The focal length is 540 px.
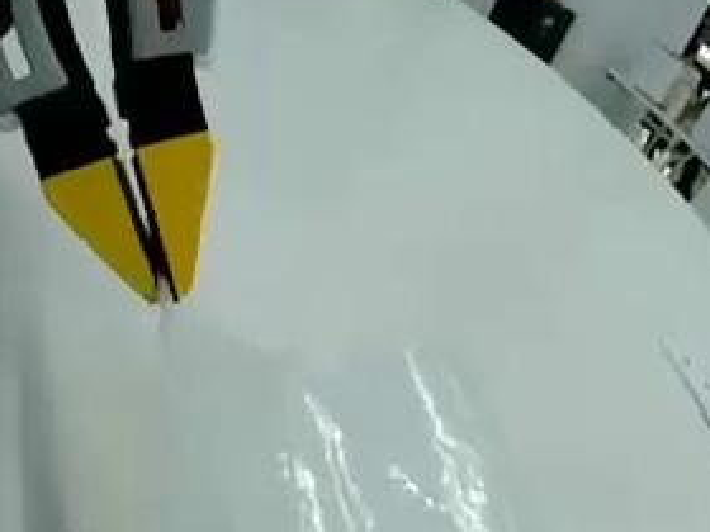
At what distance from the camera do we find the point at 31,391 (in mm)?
185

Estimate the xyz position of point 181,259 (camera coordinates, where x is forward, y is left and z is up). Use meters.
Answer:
(0.152, 0.051, 0.002)

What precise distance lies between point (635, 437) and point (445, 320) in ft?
0.594

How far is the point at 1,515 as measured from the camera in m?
0.146

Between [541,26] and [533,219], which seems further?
[541,26]

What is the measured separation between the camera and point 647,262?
60.9 cm

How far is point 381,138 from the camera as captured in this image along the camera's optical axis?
489mm

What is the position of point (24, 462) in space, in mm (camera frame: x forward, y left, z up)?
(164, 121, -75)

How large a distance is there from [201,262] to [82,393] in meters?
0.104

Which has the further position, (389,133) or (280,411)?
(389,133)

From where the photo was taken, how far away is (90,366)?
20.7cm

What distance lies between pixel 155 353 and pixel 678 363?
487 mm

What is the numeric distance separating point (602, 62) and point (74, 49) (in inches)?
108.68

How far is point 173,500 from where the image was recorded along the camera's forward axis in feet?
0.606

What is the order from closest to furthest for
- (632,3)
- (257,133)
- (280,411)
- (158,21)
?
(158,21) → (280,411) → (257,133) → (632,3)

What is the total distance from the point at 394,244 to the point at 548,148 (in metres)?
0.461

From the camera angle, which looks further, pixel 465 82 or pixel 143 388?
pixel 465 82

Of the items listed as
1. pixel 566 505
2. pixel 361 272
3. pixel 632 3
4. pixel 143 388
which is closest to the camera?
pixel 143 388

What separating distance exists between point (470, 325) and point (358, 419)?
12.3 cm

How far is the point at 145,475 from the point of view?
0.186 meters

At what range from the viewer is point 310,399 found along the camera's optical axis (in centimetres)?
24.9

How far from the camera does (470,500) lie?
0.248 m

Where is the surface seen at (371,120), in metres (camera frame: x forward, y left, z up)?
(0.507, -0.019, 0.140)
